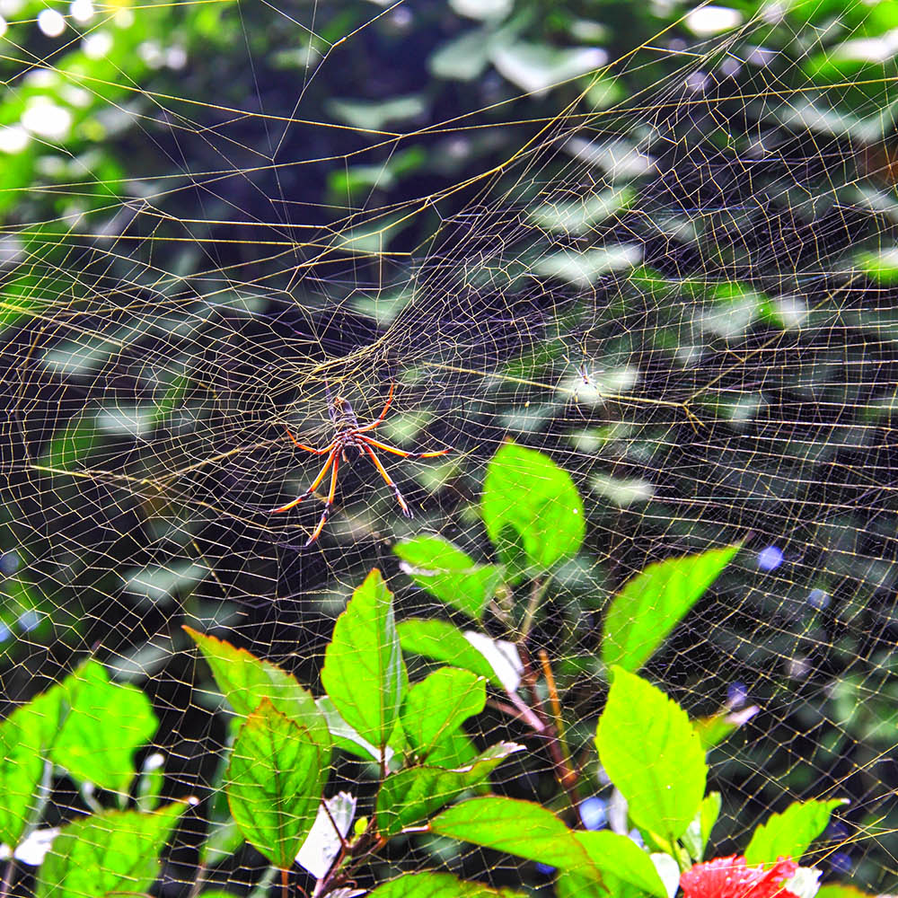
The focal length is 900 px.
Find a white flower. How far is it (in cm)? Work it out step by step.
Location: (327, 833)
Opposite edges: (309, 871), (348, 792)
Apparent span = √((348 − 309)² + (871 − 792)²) = 88 px
Real span ≈ 4.0 cm
Distance from the camera = focal length × real span / apparent span = 900 × 4.0 / 88 = 40.9 cm
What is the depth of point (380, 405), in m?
0.61
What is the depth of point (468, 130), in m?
0.61
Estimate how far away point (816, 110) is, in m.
0.48
